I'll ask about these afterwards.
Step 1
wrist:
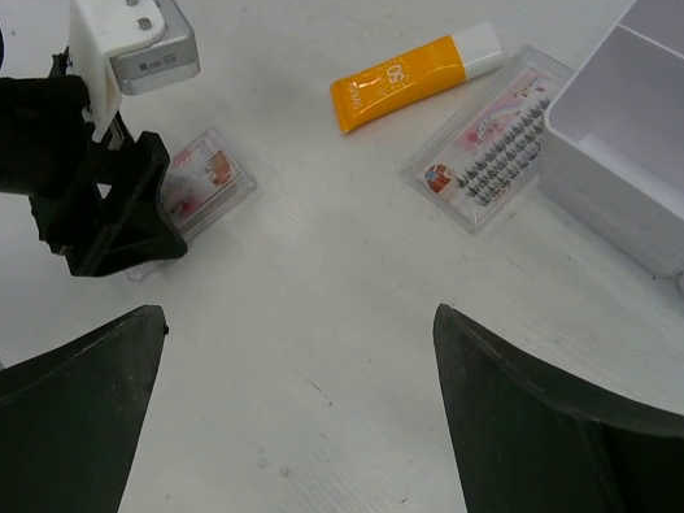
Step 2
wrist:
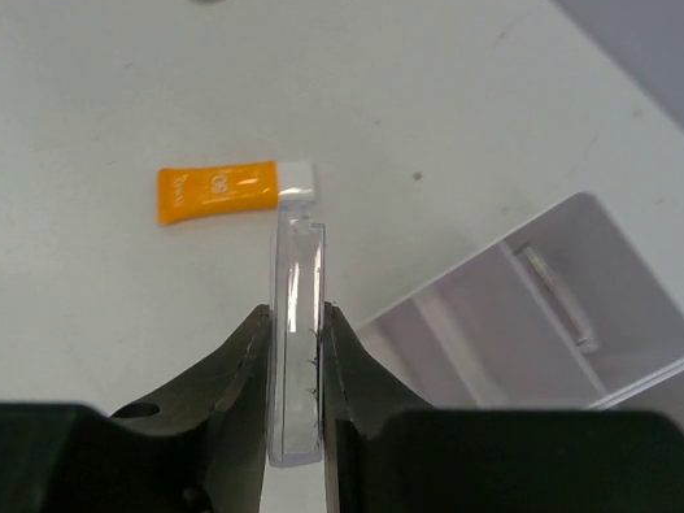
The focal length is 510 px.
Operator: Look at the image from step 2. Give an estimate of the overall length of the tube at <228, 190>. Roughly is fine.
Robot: That's around 115 millimetres.
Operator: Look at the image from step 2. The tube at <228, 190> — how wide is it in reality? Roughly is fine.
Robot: I'd say 34 millimetres.
